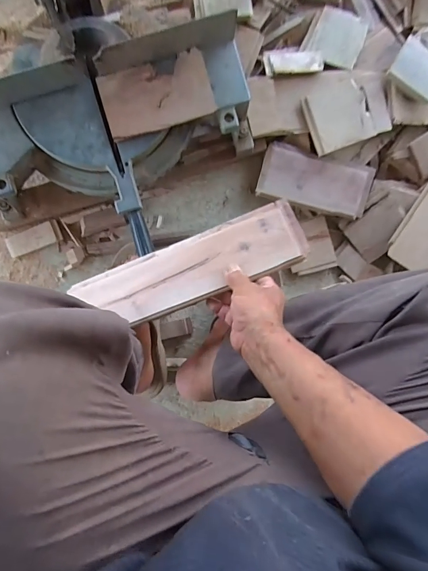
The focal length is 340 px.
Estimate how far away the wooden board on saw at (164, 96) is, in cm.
51.8
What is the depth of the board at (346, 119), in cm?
58.6
